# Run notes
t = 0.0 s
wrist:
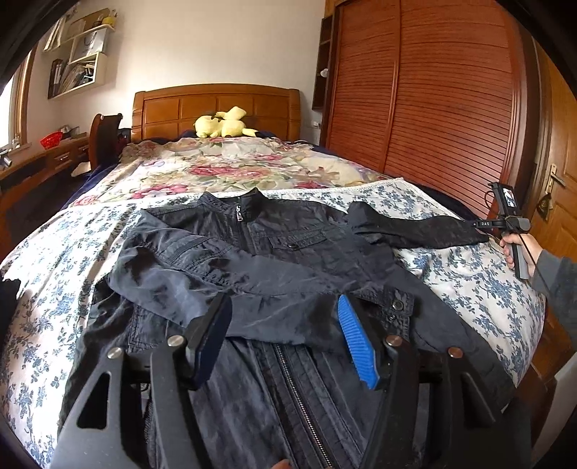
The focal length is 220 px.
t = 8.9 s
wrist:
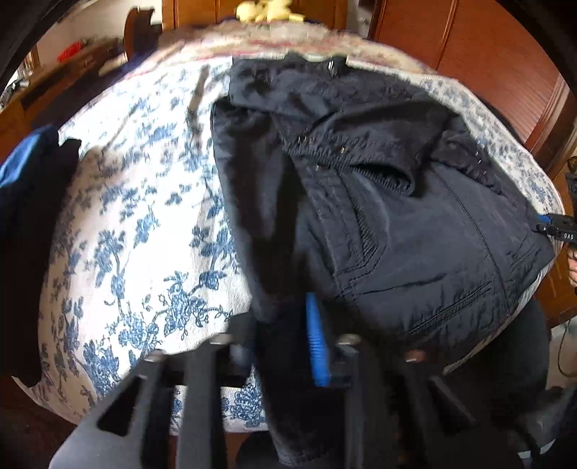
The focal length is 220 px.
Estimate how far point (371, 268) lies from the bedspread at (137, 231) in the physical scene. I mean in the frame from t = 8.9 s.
about 18.6 centimeters

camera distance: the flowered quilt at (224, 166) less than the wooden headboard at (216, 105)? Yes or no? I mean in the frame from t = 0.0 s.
yes

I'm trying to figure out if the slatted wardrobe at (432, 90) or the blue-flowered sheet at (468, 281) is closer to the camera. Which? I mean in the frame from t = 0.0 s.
the blue-flowered sheet

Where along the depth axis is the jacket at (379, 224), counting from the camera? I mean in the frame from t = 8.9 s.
about 15.3 centimeters

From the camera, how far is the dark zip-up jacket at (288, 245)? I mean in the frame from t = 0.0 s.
about 42.3 centimeters

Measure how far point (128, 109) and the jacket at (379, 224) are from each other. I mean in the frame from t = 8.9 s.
about 48.7 centimeters

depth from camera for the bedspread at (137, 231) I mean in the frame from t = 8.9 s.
about 16.0 centimeters

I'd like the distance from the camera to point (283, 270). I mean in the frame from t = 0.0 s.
about 33.6 centimeters

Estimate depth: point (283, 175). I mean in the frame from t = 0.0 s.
about 86.9 centimeters

